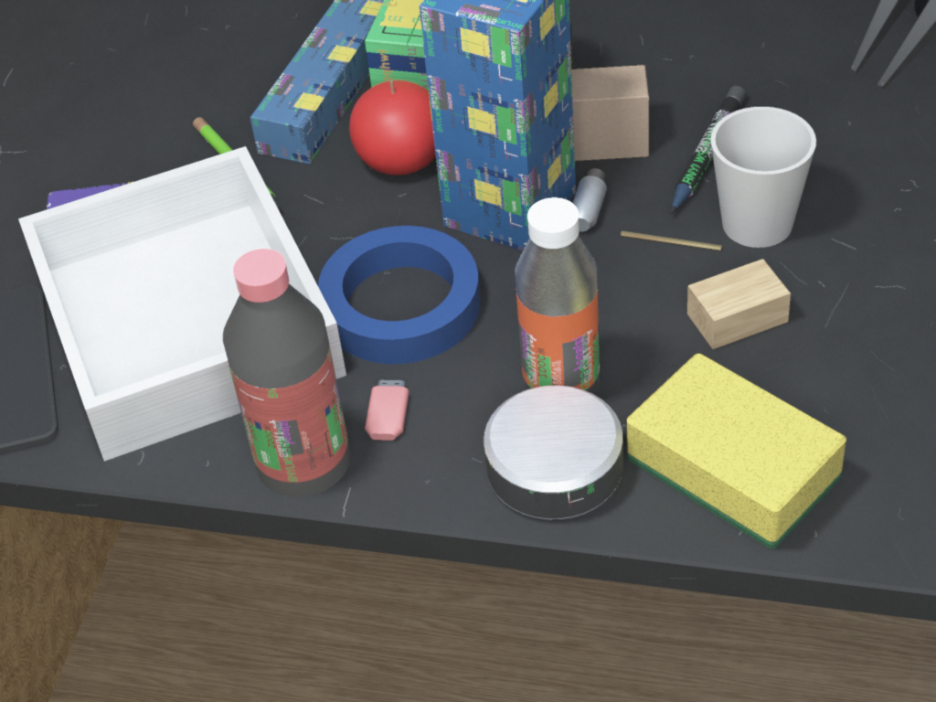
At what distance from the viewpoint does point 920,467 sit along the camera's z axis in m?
1.047

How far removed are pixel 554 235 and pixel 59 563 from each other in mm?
1056

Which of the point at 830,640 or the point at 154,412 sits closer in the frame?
the point at 154,412

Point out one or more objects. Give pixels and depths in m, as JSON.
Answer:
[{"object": "can", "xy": [554, 452], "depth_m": 1.031}]

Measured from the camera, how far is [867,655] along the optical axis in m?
1.847

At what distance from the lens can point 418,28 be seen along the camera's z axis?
4.150ft

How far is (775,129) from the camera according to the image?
1176 mm

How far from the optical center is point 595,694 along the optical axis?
1.839 meters

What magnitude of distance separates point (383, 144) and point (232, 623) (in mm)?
871

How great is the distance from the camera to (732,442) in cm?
102.1

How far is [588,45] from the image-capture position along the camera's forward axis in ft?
4.453

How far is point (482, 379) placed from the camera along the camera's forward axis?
112.3 centimetres

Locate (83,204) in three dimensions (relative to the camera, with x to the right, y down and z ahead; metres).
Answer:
(-0.269, -0.103, 1.194)

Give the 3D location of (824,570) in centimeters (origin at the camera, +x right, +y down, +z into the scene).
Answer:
(20.9, 12.9, 100.1)

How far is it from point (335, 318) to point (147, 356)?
0.133 m

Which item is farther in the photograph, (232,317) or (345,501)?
(345,501)

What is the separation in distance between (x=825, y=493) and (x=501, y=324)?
25.2cm
